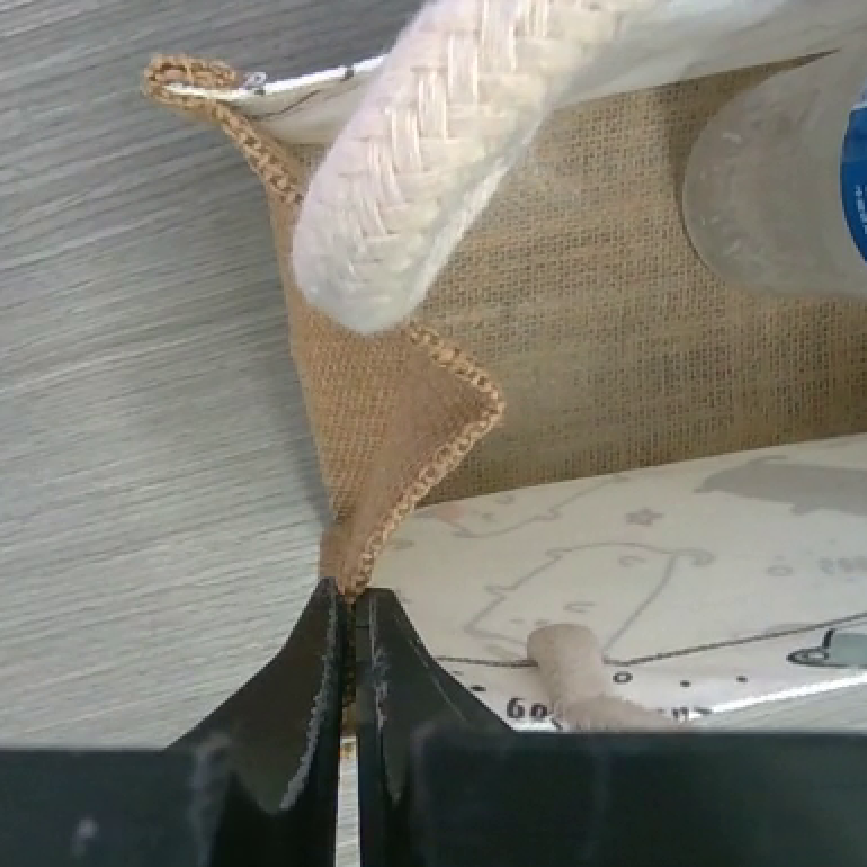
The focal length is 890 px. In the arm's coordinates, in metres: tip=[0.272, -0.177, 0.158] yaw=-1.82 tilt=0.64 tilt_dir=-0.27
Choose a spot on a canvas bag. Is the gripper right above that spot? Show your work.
Canvas bag: pixel (577, 329)
Where the gripper would land: (350, 446)
Error right in the picture ≈ 0.071 m
Error up in the picture ≈ 0.038 m
Picture right, in the arm's axes = (cos(yaw), sin(yaw)) = (cos(-1.82), sin(-1.82)) = (-0.247, -0.969)
Picture up, in the arm's axes = (-sin(yaw), cos(yaw)) = (0.969, -0.247)
Move = error right × picture right + error up × picture up = 0.071 × (-0.247, -0.969) + 0.038 × (0.969, -0.247) = (0.019, -0.078) m
Goal = tip + move = (0.272, -0.177) + (0.019, -0.078) = (0.291, -0.255) m
Length of the move = √(0.019² + (-0.078)²) = 0.080 m
Lined up (within 0.02 m)? 0.080 ≥ 0.02, so no
